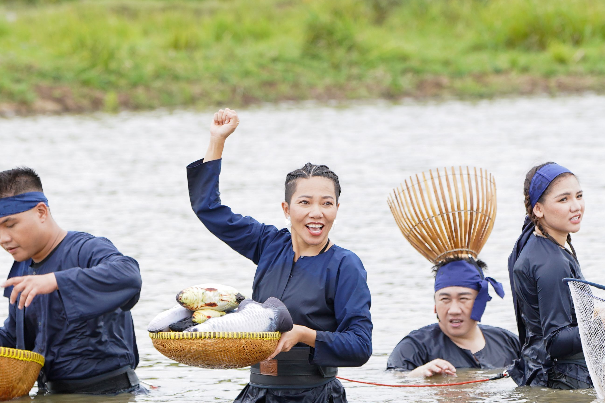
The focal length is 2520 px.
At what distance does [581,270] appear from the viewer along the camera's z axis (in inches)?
627

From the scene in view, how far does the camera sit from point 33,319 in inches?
466

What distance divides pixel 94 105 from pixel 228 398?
25.0m

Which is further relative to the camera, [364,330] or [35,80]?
[35,80]

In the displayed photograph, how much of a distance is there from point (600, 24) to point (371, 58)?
4.64 m

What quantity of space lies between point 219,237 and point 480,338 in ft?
11.3

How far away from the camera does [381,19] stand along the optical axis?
4701 centimetres

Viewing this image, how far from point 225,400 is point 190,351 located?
266cm

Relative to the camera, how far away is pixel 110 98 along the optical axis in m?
37.1

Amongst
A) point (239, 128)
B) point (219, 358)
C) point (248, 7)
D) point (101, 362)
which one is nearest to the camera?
point (219, 358)

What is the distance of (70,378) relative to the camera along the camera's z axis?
12.0 metres

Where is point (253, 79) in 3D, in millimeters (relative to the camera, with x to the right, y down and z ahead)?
(-751, -1877, 38695)

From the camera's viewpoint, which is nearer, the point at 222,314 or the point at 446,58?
the point at 222,314

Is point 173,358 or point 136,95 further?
point 136,95

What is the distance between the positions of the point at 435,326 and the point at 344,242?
582 centimetres

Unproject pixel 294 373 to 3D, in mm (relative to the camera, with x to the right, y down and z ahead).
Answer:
(-36, 738, 10816)

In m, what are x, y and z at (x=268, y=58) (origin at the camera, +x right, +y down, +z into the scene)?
(-0.54, -2.26, 39.98)

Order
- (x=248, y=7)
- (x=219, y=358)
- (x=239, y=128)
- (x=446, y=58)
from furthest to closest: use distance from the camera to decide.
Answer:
1. (x=248, y=7)
2. (x=446, y=58)
3. (x=239, y=128)
4. (x=219, y=358)

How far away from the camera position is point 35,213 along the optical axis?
11.3m

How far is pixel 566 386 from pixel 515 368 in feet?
1.54

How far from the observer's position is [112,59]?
3867 cm

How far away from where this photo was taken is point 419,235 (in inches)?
541

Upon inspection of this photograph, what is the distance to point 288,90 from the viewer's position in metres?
38.9
